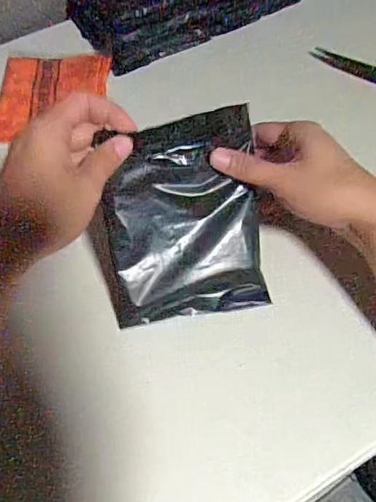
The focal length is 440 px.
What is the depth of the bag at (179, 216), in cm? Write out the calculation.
Opposite edges: (161, 125), (192, 315)
Actual size ~ 15.8 cm
Size in pixels = sqrt((192 - 161)**2 + (315 - 125)**2) = 193 px
Distance from the camera = focal length * actual size / size in pixels = 440 * 15.8 / 193 = 36.0 cm
